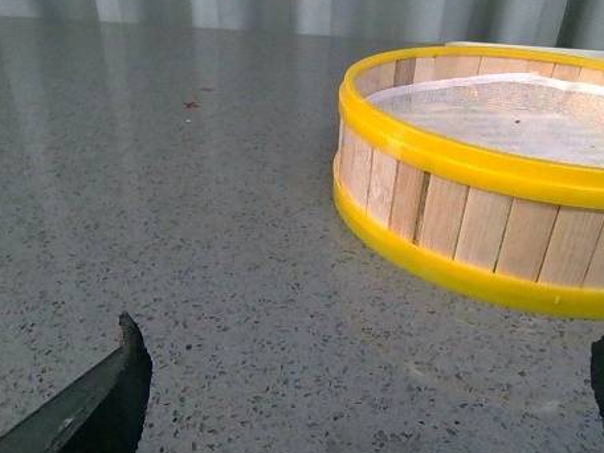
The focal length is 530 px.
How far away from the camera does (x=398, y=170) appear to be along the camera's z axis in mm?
235

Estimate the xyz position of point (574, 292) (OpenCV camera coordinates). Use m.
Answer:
(0.114, 0.027, 0.216)

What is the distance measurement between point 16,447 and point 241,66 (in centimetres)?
58.0

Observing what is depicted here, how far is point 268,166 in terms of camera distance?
35.7 centimetres

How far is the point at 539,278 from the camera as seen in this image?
218mm

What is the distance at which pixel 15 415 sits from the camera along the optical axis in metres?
0.172

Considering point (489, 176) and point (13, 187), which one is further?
point (13, 187)

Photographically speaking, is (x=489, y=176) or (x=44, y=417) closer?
(x=44, y=417)

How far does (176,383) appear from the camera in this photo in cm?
18.6

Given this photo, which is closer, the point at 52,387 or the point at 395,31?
the point at 52,387

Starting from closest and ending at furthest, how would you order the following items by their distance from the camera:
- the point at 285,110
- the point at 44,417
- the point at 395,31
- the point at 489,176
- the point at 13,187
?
the point at 44,417 < the point at 489,176 < the point at 13,187 < the point at 285,110 < the point at 395,31

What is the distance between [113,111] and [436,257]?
12.64 inches

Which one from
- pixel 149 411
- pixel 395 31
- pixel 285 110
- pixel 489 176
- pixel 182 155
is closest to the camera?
pixel 149 411

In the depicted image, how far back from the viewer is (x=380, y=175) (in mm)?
246

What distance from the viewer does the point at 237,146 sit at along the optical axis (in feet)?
1.268

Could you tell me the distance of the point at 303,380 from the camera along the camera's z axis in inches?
7.39

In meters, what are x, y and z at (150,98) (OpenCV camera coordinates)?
(-0.135, -0.114, 0.479)

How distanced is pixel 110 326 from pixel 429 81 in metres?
0.278

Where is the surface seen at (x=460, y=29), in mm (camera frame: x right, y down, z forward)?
(222, -276, 742)

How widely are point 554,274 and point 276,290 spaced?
0.388ft

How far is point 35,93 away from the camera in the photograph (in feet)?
1.581

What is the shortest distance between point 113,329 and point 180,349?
0.100 feet

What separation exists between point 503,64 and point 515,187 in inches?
8.58
